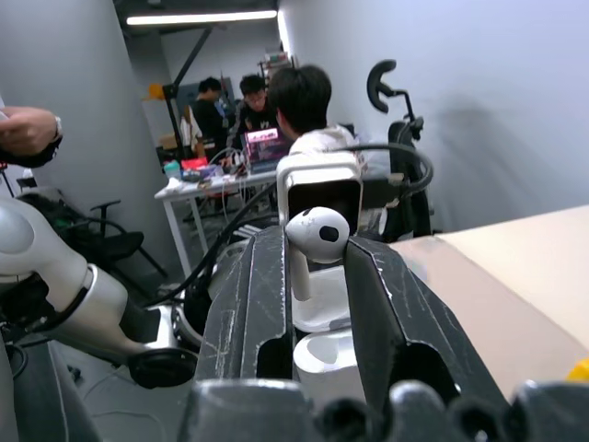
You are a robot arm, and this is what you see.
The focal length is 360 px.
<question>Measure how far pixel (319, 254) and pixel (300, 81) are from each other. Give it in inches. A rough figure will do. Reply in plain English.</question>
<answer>That's roughly 42 inches.</answer>
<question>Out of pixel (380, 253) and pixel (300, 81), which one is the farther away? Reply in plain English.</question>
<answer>Pixel (300, 81).</answer>
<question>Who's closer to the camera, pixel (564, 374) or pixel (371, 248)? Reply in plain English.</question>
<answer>Going with pixel (371, 248).</answer>
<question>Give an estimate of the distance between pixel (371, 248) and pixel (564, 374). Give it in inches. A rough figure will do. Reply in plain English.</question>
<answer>The distance is about 15 inches.</answer>
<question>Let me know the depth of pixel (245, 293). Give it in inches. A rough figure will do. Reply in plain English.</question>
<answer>3 inches or so.</answer>
